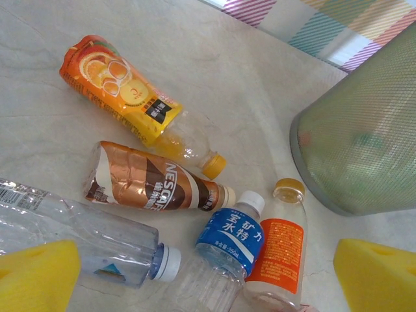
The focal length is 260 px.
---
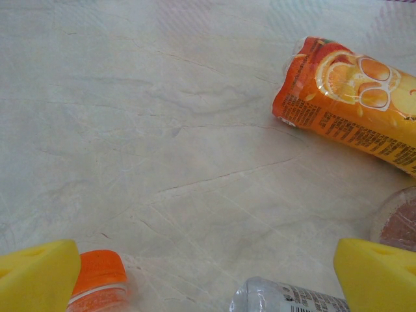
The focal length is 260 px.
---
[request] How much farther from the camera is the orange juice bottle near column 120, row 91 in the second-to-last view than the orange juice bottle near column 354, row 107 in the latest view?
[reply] 4.1 inches
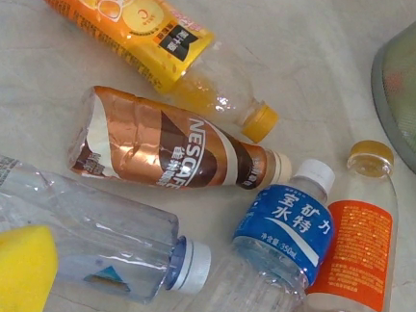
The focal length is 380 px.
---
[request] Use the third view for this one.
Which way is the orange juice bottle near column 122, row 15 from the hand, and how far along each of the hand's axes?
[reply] Left: 3.3 inches; up: 0.4 inches; forward: 7.8 inches
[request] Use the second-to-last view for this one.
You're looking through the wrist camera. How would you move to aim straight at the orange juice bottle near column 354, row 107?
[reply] Right: 3.6 inches; up: 1.2 inches
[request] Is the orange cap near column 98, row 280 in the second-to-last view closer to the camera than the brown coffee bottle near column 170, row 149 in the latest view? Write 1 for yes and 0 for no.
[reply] 1
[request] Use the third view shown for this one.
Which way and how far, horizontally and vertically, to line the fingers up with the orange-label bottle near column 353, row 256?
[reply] Right: 3.1 inches; down: 5.7 inches
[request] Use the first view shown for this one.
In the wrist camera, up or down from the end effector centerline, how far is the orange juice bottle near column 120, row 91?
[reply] Up: 0.7 inches
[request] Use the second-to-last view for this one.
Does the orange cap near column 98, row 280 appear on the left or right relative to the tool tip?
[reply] Left
